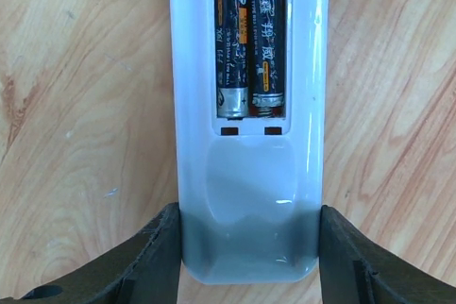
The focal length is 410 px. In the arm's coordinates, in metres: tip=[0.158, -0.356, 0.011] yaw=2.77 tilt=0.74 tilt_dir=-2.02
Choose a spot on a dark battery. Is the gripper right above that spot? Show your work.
Dark battery: pixel (232, 92)
Spot straight below the gripper: (251, 213)
Gap right in the picture ≈ -0.007 m
Gap up in the picture ≈ 0.043 m
Picture right, in the arm's axes = (cos(yaw), sin(yaw)) = (cos(2.77), sin(2.77)) = (-0.932, 0.363)
Picture up, in the arm's axes = (-sin(yaw), cos(yaw)) = (-0.363, -0.932)
Move = gap right × picture right + gap up × picture up = -0.007 × (-0.932, 0.363) + 0.043 × (-0.363, -0.932) = (-0.009, -0.043) m
Target = tip + move = (0.158, -0.356) + (-0.009, -0.043) = (0.149, -0.399) m
Distance to move = √((-0.009)² + (-0.043)²) = 0.044 m
Lined up (within 0.02 m)? 0.044 ≥ 0.02, so no
